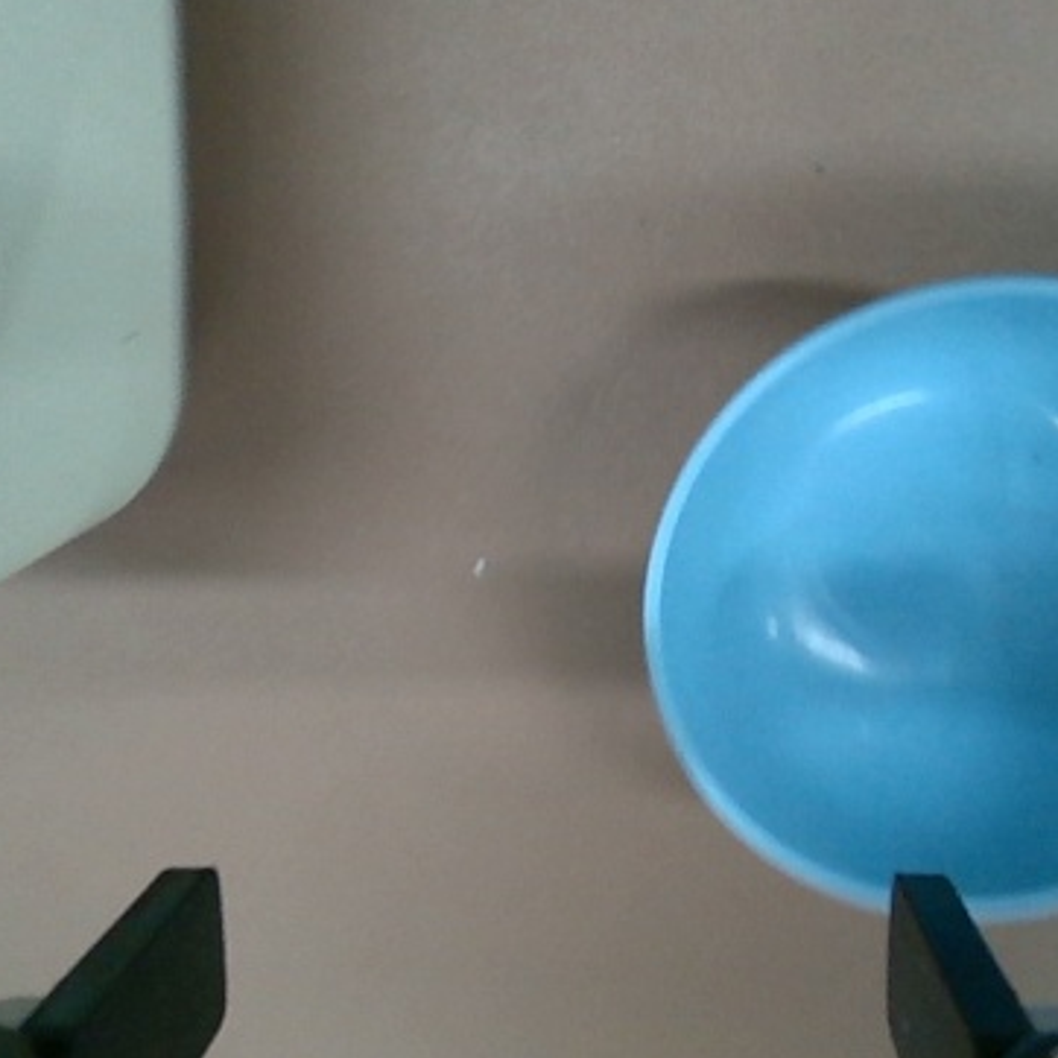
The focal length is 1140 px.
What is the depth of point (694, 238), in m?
0.258
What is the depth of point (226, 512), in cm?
28.0
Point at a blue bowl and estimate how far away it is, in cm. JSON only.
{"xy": [989, 600], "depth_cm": 26.6}
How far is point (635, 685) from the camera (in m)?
0.286
